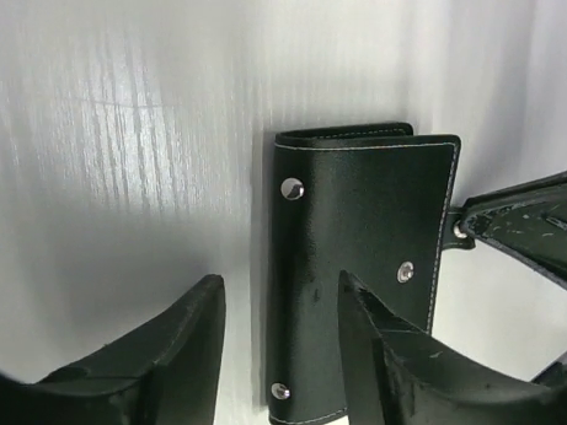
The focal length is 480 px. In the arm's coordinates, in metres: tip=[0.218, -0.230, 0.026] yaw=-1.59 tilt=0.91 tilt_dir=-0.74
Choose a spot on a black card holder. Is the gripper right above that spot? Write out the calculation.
Black card holder: pixel (362, 192)
Where the gripper would land: (251, 273)
Offset right in the image ≈ 0.034 m
Offset up in the image ≈ 0.026 m
Image right, in the arm's axes = (cos(yaw), sin(yaw)) = (cos(-1.59), sin(-1.59)) = (-0.019, -1.000)
Image up, in the arm's axes = (-sin(yaw), cos(yaw)) = (1.000, -0.019)
Move = offset right · image right + offset up · image up = 0.034 · (-0.019, -1.000) + 0.026 · (1.000, -0.019) = (0.025, -0.034) m
New position = tip + move = (0.218, -0.230) + (0.025, -0.034) = (0.243, -0.264) m
Length of the move = √(0.025² + (-0.034)²) = 0.042 m
Lined up (within 0.02 m)? 0.042 ≥ 0.02, so no
